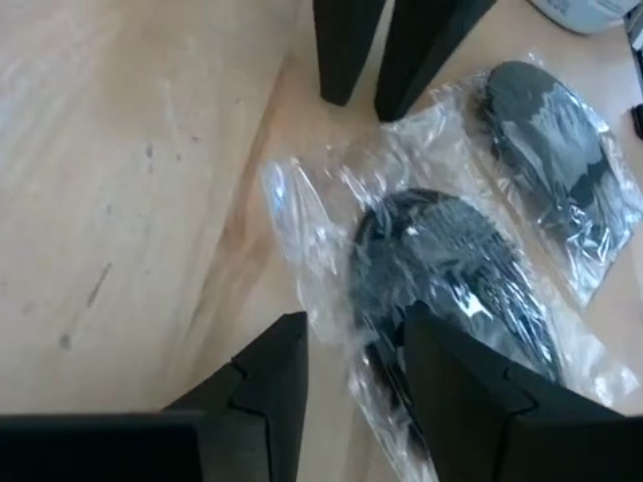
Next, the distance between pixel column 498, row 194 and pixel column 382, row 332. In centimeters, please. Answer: About 8.8 centimeters
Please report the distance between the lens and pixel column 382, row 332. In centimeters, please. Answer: About 12.3 centimeters
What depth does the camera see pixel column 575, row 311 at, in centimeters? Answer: About 17.2 centimeters
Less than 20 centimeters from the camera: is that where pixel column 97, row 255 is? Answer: Yes
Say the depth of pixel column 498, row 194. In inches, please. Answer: About 6.9 inches
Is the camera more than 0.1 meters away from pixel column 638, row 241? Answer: Yes
